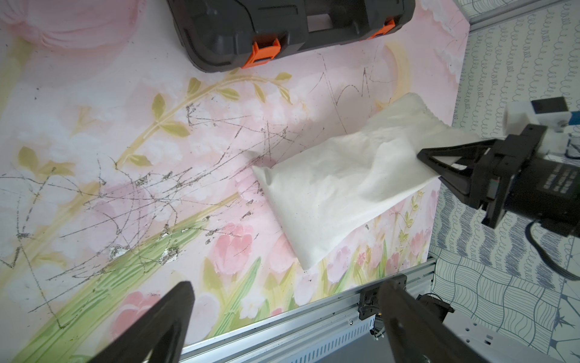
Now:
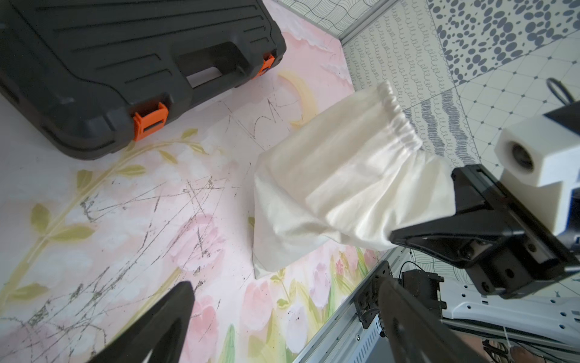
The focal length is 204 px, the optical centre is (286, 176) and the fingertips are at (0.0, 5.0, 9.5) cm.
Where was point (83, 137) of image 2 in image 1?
[211, 50]
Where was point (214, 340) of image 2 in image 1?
[244, 261]
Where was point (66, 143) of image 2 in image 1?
[196, 50]
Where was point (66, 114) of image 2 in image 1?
[208, 24]
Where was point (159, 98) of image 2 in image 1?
[278, 34]
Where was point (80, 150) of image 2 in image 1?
[203, 61]
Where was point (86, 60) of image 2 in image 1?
out of view
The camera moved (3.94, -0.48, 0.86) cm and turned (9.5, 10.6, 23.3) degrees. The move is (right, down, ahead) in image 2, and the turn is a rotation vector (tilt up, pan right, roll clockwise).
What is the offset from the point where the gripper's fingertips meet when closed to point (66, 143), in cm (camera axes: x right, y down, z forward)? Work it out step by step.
Match in image 1: (196, 50)
Lens distortion: small, but non-square pixels can throw off triangulation
Depth ≈ 17.4 cm
Right of the camera ≈ -18.9 cm
Down from the camera ≈ -2.7 cm
From the fingertips = (right, down, depth) - fingertips = (-18.9, -2.7, 17.4) - (0.0, 5.0, 9.5) = (-18.9, -7.7, 7.9) cm
Between the fingers? no
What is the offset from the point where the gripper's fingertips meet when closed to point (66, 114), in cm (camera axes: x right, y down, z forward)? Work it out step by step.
Match in image 1: (208, 24)
Lens distortion: small
Without the rotation = (208, 24) rotated by (-9.5, -10.6, -23.3) degrees = (121, 106)
Shift in x = 121 - 66 = 55 px
Pixels from centre = 121 - 286 = -165 px
Depth = (focal length * move right - pixels from centre * move ahead) / shift = (204 * 3.94 - (-165) * 0.86) / 55 = (803.76 - (-141.9)) / 55 = 945.66 / 55 = 17.2 cm
Right of the camera ≈ -18.6 cm
Down from the camera ≈ -5.0 cm
From the fingertips = (right, down, depth) - fingertips = (-18.6, -5.0, 17.2) - (0.0, 5.0, 9.5) = (-18.6, -10.0, 7.7) cm
Between the fingers? no
